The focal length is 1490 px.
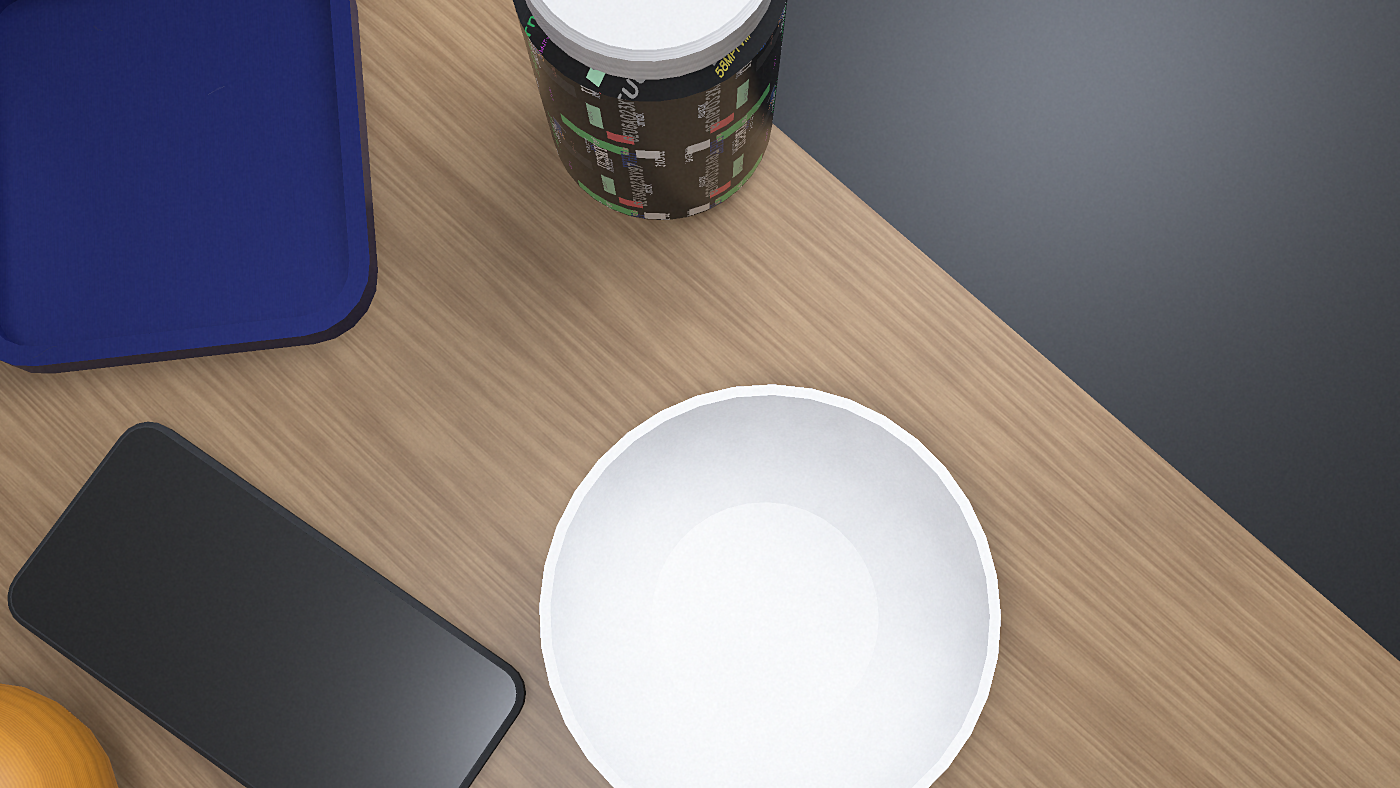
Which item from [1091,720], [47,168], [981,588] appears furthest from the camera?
[47,168]

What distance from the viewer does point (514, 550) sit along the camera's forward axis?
447 mm

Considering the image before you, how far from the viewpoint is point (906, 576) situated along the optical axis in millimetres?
434

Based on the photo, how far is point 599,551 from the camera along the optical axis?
1.400 feet

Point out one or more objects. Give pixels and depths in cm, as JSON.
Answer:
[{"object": "bowl", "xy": [769, 600], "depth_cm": 44.0}]

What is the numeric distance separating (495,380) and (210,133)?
121mm

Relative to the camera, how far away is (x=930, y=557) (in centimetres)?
42.8

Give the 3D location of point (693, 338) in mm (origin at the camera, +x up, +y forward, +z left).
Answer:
(17, 459, 2)

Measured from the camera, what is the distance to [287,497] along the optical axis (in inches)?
17.73

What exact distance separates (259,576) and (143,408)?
0.07 meters

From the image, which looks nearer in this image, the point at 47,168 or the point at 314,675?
the point at 314,675

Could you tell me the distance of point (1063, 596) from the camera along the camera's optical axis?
1.456 feet

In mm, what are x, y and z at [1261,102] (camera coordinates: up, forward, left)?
(93, 473, -179)

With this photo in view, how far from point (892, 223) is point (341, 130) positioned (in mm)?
173

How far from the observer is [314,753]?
428 mm

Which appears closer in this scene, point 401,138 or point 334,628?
point 334,628

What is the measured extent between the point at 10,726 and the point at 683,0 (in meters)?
0.25

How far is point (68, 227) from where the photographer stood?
46.3 centimetres
